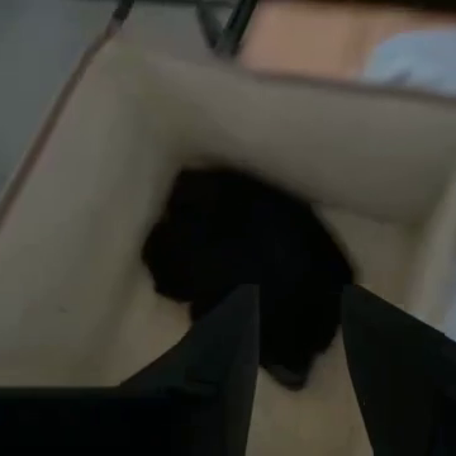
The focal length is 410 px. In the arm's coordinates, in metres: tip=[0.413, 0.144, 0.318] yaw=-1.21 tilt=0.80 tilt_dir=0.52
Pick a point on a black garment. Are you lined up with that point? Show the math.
Black garment: pixel (242, 259)
Where the gripper would land if lowered straight down: (329, 387)
Error right in the image ≈ -0.073 m
Error up in the image ≈ 0.113 m
Image right, in the arm's axes = (cos(yaw), sin(yaw)) = (cos(-1.21), sin(-1.21)) = (0.353, -0.936)
Image up, in the arm's axes = (-sin(yaw), cos(yaw)) = (0.936, 0.353)
Move = error right · image right + error up · image up = -0.073 · (0.353, -0.936) + 0.113 · (0.936, 0.353) = (0.080, 0.108) m
New position = tip + move = (0.413, 0.144) + (0.080, 0.108) = (0.493, 0.252) m
Length of the move = √(0.080² + 0.108²) = 0.134 m
Lined up (within 0.02 m)? 0.134 ≥ 0.02, so no
